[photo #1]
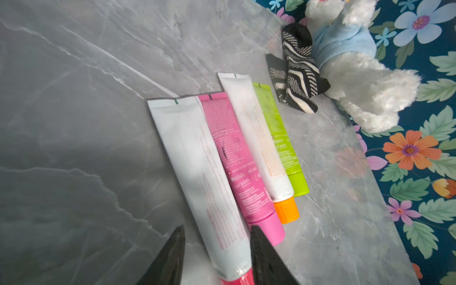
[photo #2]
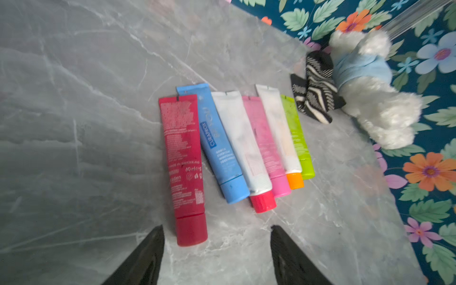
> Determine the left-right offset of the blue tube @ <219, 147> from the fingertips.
Left by 3 mm
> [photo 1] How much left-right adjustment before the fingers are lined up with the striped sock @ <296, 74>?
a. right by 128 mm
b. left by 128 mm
a.
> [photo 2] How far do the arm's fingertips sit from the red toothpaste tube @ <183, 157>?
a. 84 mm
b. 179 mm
a.
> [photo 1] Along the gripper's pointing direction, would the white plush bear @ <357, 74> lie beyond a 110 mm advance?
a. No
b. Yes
b.
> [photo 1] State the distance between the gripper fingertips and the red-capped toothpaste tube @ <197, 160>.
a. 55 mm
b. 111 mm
a.
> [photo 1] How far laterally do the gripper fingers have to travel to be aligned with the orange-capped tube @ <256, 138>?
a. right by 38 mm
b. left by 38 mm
a.
